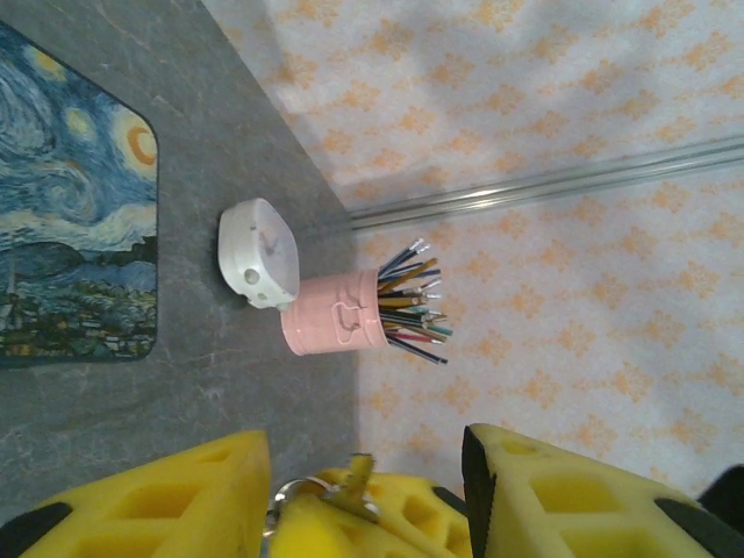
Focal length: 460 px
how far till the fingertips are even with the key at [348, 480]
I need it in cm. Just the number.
1.5
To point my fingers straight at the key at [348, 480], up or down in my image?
down
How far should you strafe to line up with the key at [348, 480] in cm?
0.6 to the left
